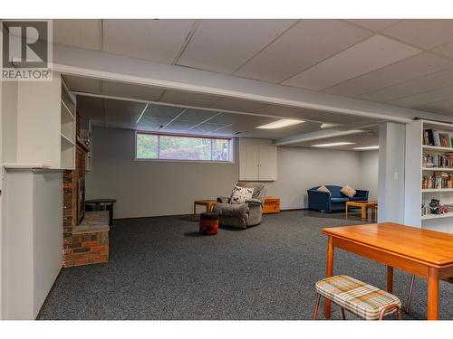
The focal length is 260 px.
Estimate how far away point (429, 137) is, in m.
4.293
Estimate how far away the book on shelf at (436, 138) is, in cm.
437.9
